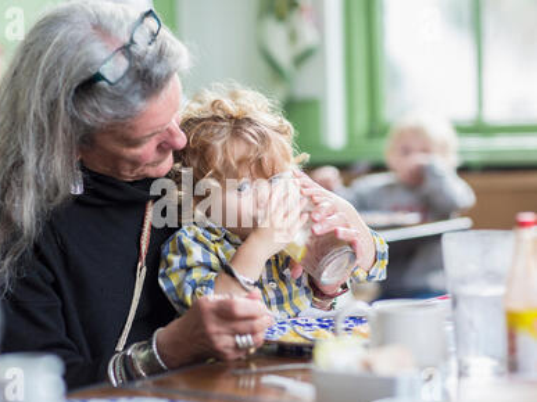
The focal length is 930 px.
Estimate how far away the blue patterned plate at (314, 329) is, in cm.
132.6
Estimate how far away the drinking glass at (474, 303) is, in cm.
109.2
